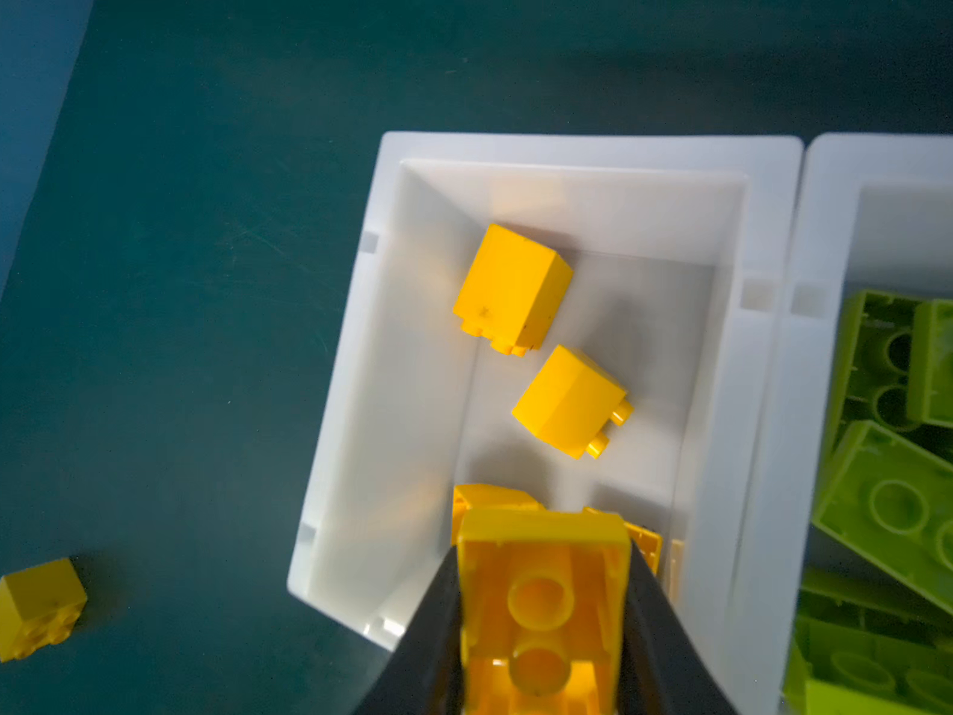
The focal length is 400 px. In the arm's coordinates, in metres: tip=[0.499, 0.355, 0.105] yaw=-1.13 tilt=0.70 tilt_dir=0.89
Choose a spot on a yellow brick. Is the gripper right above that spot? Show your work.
Yellow brick: at (541, 624)
Spot straight below the gripper: (540, 581)
Error right in the image ≈ 0.007 m
Error up in the image ≈ 0.001 m
Image right, in the arm's axes = (cos(yaw), sin(yaw)) = (cos(-1.13), sin(-1.13)) = (0.427, -0.904)
Image up, in the arm's axes = (-sin(yaw), cos(yaw)) = (0.904, 0.427)
Move = error right * image right + error up * image up = 0.007 * (0.427, -0.904) + 0.001 * (0.904, 0.427) = (0.004, -0.006) m
New position = tip + move = (0.499, 0.355) + (0.004, -0.006) = (0.503, 0.349) m
Length of the move = sqrt(0.004^2 + (-0.006)^2) = 0.007 m
Lined up (within 0.02 m)? 0.007 < 0.02, so yes
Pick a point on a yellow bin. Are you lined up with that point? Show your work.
Yellow bin: at (568, 145)
Spot straight below the gripper: (540, 581)
Error right in the image ≈ 0.005 m
Error up in the image ≈ 0.109 m
Image right, in the arm's axes = (cos(yaw), sin(yaw)) = (cos(-1.13), sin(-1.13)) = (0.427, -0.904)
Image up, in the arm's axes = (-sin(yaw), cos(yaw)) = (0.904, 0.427)
Move = error right * image right + error up * image up = 0.005 * (0.427, -0.904) + 0.109 * (0.904, 0.427) = (0.101, 0.042) m
New position = tip + move = (0.499, 0.355) + (0.101, 0.042) = (0.600, 0.397) m
Length of the move = sqrt(0.101^2 + 0.042^2) = 0.109 m
Lined up (within 0.02 m)? 0.109 >= 0.02, so no
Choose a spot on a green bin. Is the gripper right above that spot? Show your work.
Green bin: at (944, 160)
Spot straight below the gripper: (540, 581)
Error right in the image ≈ 0.088 m
Error up in the image ≈ 0.087 m
Image right, in the arm's axes = (cos(yaw), sin(yaw)) = (cos(-1.13), sin(-1.13)) = (0.427, -0.904)
Image up, in the arm's axes = (-sin(yaw), cos(yaw)) = (0.904, 0.427)
Move = error right * image right + error up * image up = 0.088 * (0.427, -0.904) + 0.087 * (0.904, 0.427) = (0.116, -0.042) m
New position = tip + move = (0.499, 0.355) + (0.116, -0.042) = (0.615, 0.313) m
Length of the move = sqrt(0.116^2 + (-0.042)^2) = 0.123 m
Lined up (within 0.02 m)? 0.123 >= 0.02, so no
